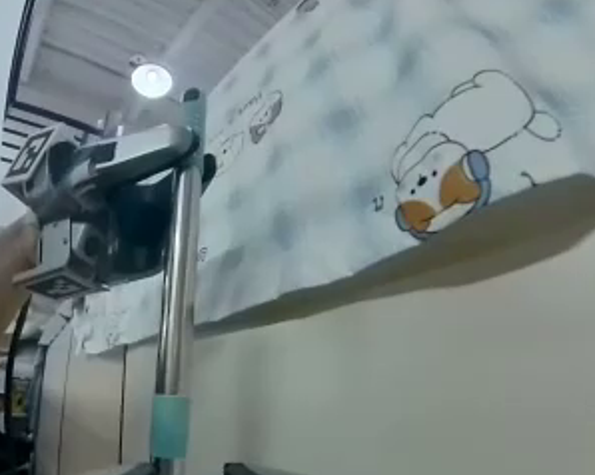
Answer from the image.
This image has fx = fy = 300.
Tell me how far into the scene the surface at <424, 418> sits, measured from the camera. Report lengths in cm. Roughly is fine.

17

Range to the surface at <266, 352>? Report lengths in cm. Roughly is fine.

27

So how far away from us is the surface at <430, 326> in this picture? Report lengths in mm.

193

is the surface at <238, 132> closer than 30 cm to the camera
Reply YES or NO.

NO

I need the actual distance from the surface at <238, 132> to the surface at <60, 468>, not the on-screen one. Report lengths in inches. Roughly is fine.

56

